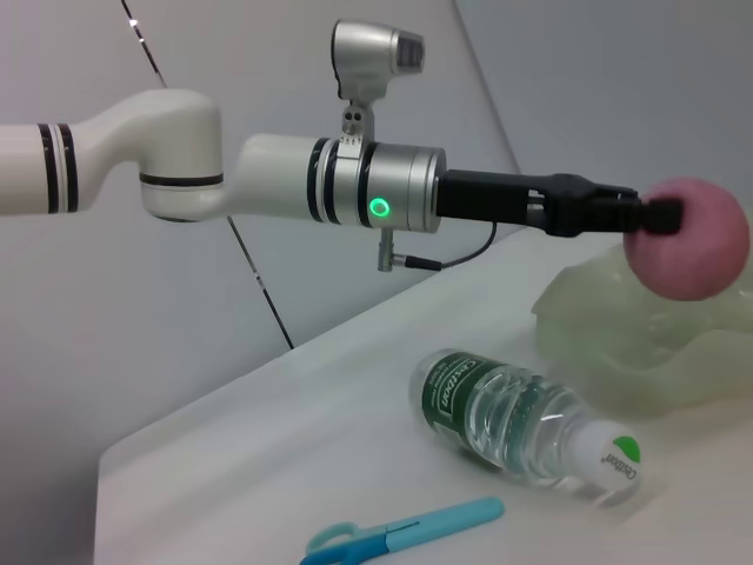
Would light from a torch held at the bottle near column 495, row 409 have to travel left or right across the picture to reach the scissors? Left
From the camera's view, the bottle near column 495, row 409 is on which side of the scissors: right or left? Right
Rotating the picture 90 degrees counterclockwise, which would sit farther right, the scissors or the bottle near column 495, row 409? The scissors
